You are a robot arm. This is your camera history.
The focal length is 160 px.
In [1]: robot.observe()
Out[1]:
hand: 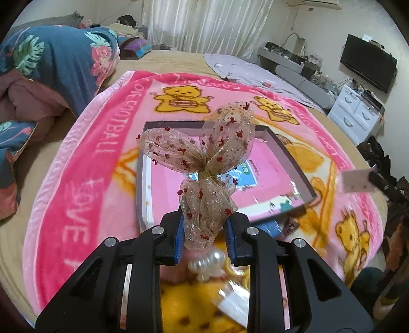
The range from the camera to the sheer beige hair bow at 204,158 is 0.109 m.
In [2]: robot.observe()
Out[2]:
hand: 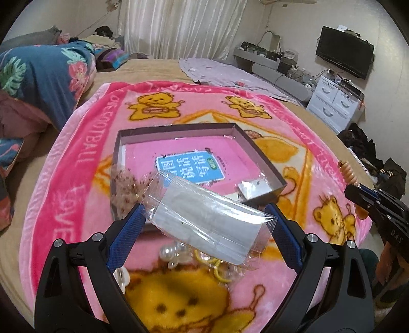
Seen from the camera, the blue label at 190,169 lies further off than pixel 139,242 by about 0.119 m.
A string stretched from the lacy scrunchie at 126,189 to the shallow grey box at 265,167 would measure 0.280 m.
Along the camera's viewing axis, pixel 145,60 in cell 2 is 1.201 m out.
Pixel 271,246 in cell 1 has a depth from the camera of 0.062 m.
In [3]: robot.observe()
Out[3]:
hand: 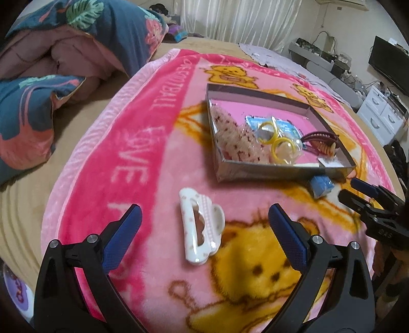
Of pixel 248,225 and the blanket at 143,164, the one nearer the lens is pixel 248,225.
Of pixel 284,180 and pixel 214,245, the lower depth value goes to pixel 214,245.
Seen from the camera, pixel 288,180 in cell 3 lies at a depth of 0.207 m.
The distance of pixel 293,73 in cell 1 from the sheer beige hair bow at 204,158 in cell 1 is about 2.379 m.
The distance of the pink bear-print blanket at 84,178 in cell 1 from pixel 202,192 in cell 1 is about 0.246 m.
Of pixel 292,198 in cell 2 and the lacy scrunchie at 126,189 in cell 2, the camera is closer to the lacy scrunchie at 126,189 in cell 2.
